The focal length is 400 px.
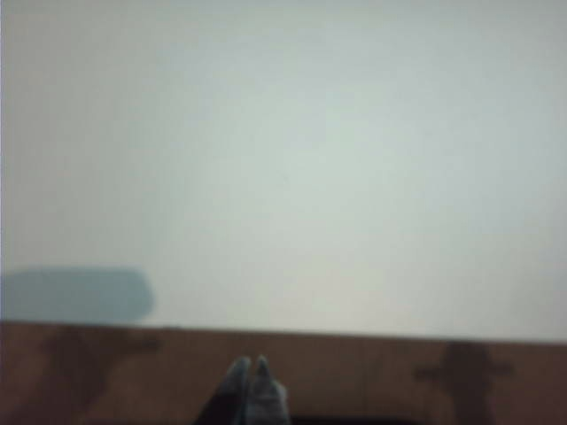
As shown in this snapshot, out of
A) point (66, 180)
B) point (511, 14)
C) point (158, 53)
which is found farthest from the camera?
point (511, 14)

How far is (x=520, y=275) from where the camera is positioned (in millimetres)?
261

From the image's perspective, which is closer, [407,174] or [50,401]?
[50,401]

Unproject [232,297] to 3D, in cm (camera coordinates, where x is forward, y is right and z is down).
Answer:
(23.3, -3.4, 4.9)

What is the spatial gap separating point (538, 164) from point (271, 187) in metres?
0.191

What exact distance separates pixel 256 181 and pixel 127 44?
12.6 cm

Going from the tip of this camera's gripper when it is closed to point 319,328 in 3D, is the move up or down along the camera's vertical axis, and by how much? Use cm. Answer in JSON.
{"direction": "down", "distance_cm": 2.9}

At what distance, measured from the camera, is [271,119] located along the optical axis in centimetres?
26.7

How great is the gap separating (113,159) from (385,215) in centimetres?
17.3

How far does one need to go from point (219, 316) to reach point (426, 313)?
12.5 cm

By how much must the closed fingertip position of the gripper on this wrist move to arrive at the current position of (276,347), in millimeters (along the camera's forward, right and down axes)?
(142, 1, 41)

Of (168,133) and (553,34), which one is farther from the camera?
(553,34)

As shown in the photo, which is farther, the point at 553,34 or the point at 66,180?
the point at 553,34

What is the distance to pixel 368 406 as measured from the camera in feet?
0.772

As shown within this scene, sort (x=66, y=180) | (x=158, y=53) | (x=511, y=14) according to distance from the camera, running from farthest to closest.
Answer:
(x=511, y=14), (x=158, y=53), (x=66, y=180)

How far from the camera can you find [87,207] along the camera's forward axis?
0.774 feet

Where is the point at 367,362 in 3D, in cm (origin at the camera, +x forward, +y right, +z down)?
(24.2, 4.6, 8.9)

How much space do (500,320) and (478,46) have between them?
0.201 metres

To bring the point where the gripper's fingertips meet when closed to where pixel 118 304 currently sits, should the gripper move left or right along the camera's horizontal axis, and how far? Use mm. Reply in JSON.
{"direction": "left", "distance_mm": 87}

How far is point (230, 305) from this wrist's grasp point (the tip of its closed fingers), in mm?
140

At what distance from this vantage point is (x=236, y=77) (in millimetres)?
272

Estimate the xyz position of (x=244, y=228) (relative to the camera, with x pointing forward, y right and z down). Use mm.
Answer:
(245, -28, 9)

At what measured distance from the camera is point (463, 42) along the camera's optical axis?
1.001ft

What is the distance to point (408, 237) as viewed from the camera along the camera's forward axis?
258 mm

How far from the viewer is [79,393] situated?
21.9 centimetres

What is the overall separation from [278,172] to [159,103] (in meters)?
0.088

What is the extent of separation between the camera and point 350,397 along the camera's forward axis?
23.6cm
